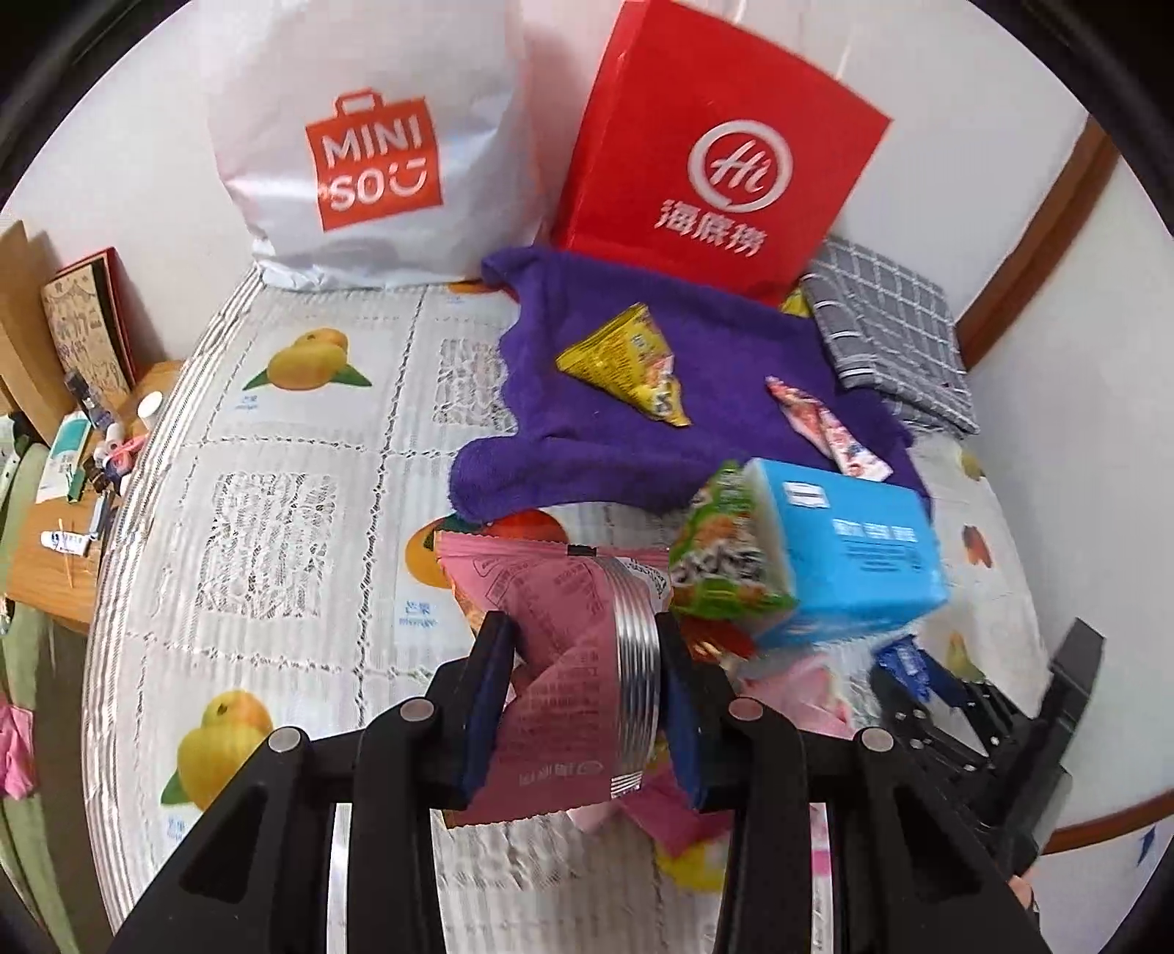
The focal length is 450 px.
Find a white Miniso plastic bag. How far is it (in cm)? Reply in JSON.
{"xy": [323, 160], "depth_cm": 19.7}
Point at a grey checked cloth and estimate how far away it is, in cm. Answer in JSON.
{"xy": [886, 323], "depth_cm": 41.9}
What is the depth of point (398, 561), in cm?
20.4
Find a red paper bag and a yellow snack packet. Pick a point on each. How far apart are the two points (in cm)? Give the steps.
Red paper bag: pixel (719, 157), depth ≈ 25.4 cm
Yellow snack packet: pixel (625, 359), depth ≈ 26.2 cm
Gap in the image plane ≈ 19.4 cm
Depth gap = 26.2 - 25.4 = 0.8 cm
Straight-line distance = √(gap in the image plane² + depth gap²) = √(19.4² + 0.8²) = 19.4 cm
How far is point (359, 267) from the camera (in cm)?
28.4
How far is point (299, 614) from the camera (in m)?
0.18
